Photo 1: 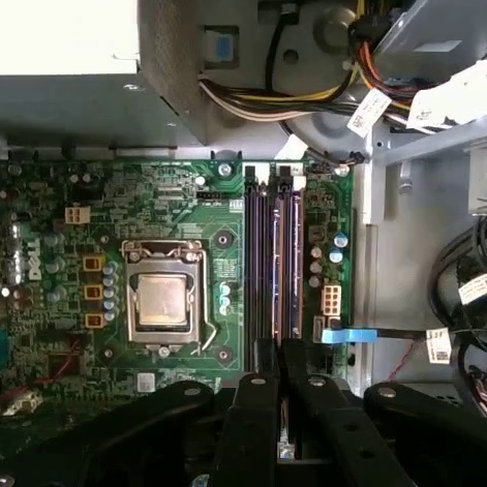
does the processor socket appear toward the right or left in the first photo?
Left
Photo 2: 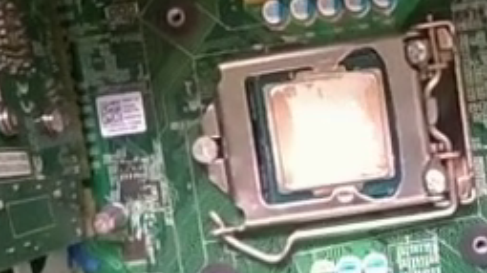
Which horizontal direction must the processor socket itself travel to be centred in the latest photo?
Left
